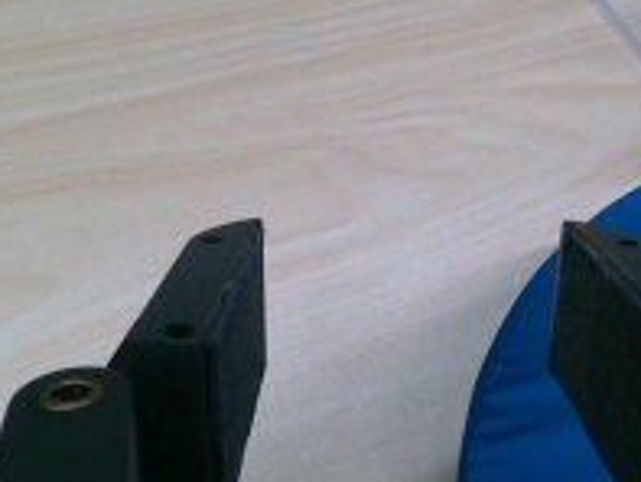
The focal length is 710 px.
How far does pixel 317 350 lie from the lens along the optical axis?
0.16m

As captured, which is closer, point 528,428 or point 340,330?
point 528,428

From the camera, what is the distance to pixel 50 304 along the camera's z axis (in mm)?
166

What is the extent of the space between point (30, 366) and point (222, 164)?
2.72 inches

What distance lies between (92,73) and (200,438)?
158mm

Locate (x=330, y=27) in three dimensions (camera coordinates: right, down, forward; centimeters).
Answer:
(0.3, -6.6, 22.3)

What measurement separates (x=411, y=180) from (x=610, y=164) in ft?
0.18

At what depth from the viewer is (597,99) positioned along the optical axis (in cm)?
20.5

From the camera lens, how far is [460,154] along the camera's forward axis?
0.19 meters

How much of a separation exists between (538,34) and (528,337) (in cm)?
13.0

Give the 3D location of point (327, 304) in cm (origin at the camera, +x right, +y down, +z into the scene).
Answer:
(0.2, 1.5, 16.6)

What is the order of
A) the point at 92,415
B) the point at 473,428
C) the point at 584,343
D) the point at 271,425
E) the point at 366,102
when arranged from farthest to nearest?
the point at 366,102 → the point at 271,425 → the point at 473,428 → the point at 584,343 → the point at 92,415

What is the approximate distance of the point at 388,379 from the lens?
155mm

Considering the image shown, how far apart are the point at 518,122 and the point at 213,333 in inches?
5.69

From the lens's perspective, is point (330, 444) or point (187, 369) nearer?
point (187, 369)

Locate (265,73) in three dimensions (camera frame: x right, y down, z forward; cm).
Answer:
(-1.6, -4.9, 21.1)

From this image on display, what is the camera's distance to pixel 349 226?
179 millimetres

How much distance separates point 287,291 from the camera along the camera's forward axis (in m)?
0.17

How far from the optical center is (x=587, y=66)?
0.698ft

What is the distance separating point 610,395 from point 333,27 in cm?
16.4

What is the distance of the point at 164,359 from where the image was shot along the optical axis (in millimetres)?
78

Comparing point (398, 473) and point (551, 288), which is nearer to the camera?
point (551, 288)

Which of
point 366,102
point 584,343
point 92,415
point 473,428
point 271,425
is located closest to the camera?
point 92,415
